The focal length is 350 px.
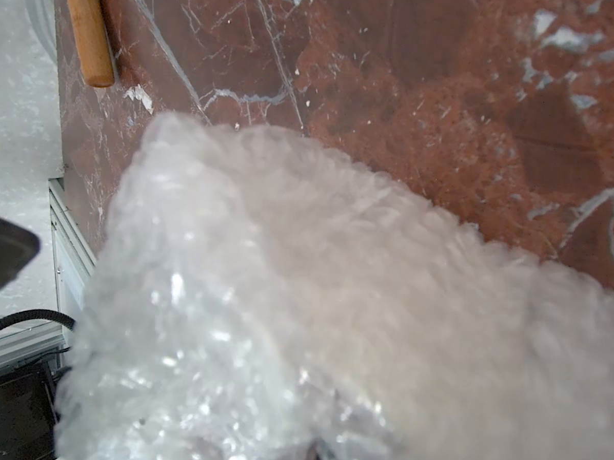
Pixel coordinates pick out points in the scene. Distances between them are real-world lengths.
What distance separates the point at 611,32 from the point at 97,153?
43.5cm

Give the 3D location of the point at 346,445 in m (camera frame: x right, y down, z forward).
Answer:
(0.009, 0.042, 0.075)

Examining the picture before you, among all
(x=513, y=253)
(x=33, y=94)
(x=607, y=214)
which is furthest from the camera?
(x=33, y=94)

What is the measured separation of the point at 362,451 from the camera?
0.241ft

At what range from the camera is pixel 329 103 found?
0.158 meters

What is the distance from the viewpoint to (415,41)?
0.122m

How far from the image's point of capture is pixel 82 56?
0.303 metres

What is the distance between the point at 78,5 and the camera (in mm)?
300

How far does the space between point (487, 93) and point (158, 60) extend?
0.788 feet

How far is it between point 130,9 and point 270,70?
0.563 feet

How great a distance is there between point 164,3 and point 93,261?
0.349m

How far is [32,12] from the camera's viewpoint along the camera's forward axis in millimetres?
446

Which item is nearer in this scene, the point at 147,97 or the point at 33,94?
the point at 147,97

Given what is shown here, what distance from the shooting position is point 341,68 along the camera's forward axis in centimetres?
14.9

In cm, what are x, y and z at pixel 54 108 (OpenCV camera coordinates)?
(-34.4, -15.9, 51.7)

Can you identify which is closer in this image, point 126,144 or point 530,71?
point 530,71

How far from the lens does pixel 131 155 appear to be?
0.331 m

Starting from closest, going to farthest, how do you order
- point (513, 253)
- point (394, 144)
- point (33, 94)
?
point (513, 253) → point (394, 144) → point (33, 94)

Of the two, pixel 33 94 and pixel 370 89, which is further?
pixel 33 94

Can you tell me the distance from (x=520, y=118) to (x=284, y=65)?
11.5 centimetres

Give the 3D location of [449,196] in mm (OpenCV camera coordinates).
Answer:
(54, -12, 125)

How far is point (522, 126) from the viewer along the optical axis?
0.103 metres

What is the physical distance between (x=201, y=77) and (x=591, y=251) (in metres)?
0.224
